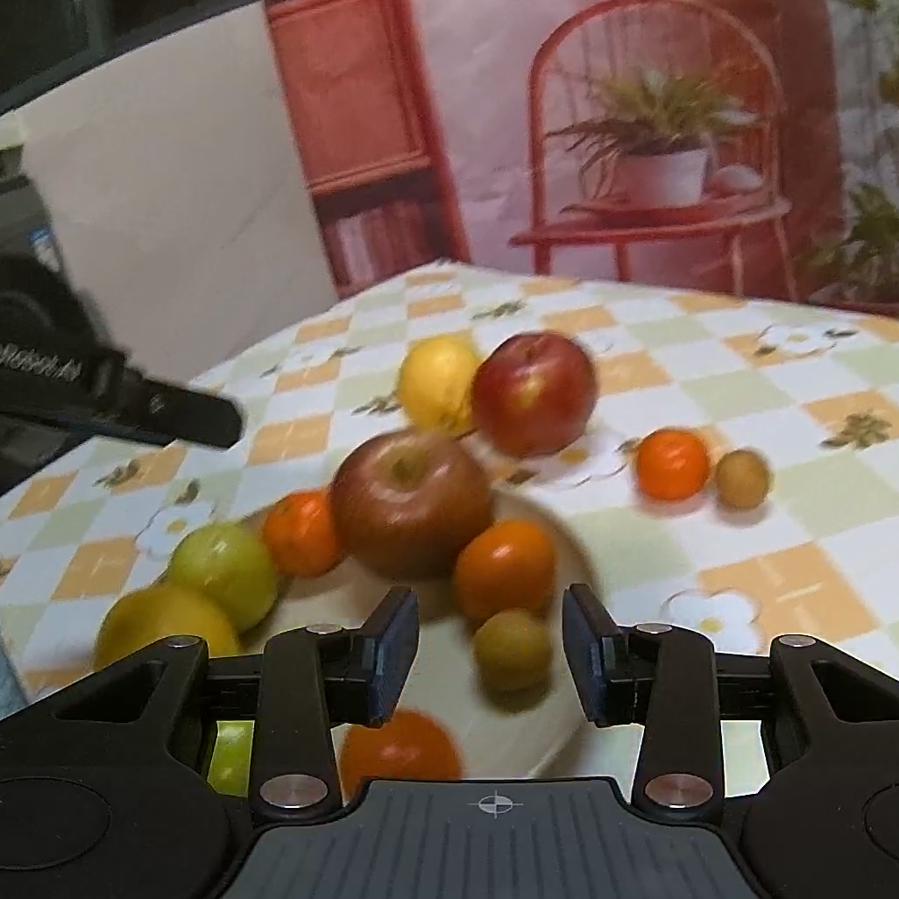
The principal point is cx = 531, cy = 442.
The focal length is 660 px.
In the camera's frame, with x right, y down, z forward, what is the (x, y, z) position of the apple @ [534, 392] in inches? [0.9, -1.0, 12.4]
